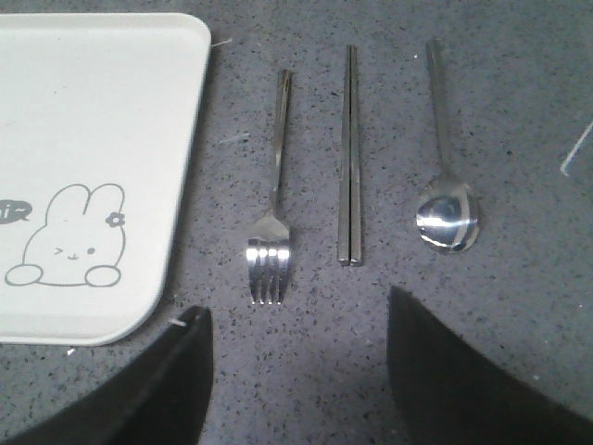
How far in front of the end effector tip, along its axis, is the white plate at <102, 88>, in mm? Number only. 255
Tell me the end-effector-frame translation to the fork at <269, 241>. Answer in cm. left by 1.9, down by 4.0, forward by 14.7
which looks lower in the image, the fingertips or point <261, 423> point <261, 423>
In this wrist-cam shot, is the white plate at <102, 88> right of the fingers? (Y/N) N
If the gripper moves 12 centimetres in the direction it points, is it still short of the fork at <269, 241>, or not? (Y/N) Y
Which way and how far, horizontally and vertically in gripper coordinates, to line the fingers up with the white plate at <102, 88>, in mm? left by 148, up by 37
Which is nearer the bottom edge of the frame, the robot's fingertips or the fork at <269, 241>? the robot's fingertips
